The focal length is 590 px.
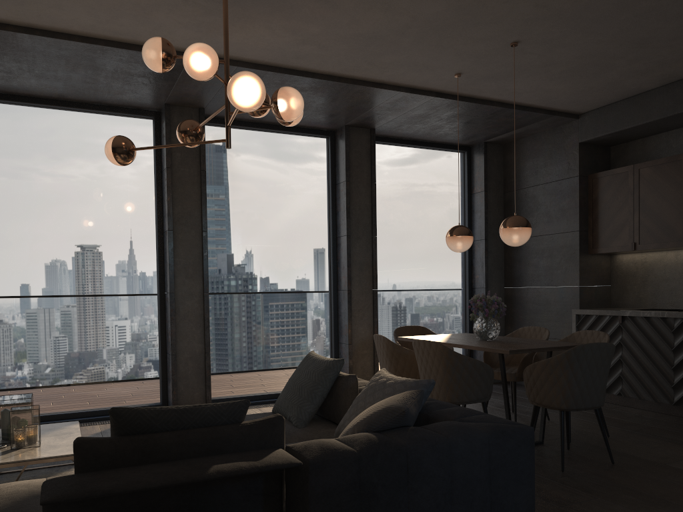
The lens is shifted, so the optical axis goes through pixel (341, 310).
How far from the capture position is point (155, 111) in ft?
19.1

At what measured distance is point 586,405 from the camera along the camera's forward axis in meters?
3.84

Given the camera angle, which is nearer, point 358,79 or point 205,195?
point 358,79

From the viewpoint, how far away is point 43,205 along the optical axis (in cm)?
544

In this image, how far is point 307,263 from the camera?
660 cm

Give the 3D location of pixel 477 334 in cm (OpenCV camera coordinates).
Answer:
(111, 20, 481)

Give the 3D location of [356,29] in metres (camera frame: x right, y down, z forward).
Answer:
(0.11, -2.00, 4.20)

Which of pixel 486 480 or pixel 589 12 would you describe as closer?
pixel 486 480

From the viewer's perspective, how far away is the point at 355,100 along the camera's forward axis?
18.4 feet

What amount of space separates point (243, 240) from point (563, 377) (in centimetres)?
369

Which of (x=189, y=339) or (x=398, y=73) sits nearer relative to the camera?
(x=398, y=73)

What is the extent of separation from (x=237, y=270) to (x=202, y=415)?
4111 mm

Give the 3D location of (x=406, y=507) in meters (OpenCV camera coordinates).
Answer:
(0.26, 0.78, 2.34)

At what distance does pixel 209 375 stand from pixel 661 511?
4.08m

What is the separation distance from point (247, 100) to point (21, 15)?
2193 millimetres

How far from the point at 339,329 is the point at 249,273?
1.21 m

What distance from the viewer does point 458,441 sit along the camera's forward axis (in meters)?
2.45

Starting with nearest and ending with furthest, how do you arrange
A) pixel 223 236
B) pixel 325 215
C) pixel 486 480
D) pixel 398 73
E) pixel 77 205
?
pixel 486 480, pixel 398 73, pixel 77 205, pixel 223 236, pixel 325 215

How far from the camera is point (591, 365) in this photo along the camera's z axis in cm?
379

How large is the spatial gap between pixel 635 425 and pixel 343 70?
3921mm

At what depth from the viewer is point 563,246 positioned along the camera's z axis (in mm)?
6599

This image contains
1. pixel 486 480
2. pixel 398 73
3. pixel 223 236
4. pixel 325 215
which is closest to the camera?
pixel 486 480

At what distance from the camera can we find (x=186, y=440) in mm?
2182
